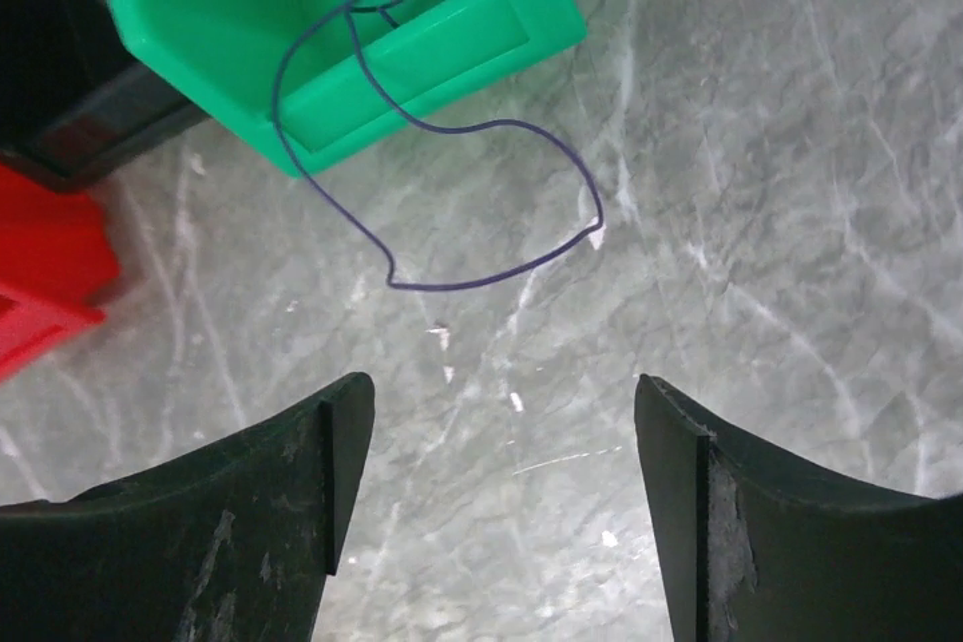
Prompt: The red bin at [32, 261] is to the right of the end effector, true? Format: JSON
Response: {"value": false}

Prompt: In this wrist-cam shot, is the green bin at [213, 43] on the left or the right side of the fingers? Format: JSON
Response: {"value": "left"}

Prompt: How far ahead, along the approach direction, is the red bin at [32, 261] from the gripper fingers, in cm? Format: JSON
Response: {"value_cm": 10.5}

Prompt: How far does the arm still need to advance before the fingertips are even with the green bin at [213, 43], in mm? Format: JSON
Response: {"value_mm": 107}

